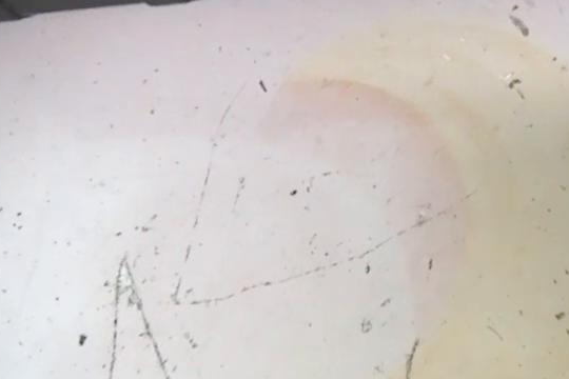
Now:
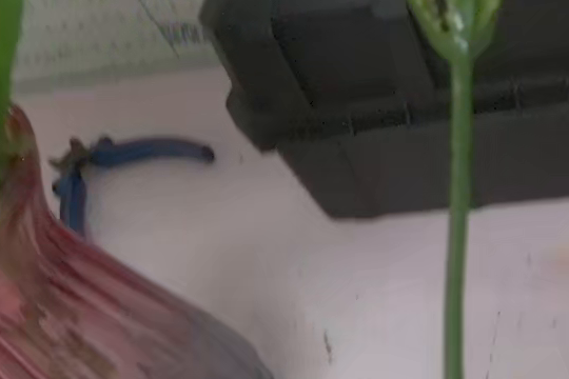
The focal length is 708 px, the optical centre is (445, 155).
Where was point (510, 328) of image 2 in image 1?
[224, 203]
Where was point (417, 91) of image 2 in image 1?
out of view
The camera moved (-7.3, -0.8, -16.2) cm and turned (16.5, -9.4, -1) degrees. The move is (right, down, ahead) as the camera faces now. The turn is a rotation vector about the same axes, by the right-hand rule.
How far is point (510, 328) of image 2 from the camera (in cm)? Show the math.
Same point in image 1: (224, 203)
Lens distortion: small, but non-square pixels can throw off triangulation
Estimated depth ≈ 39.8 cm
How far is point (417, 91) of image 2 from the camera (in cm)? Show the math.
Same point in image 1: out of view, so can't triangulate
Estimated depth ≈ 35.9 cm
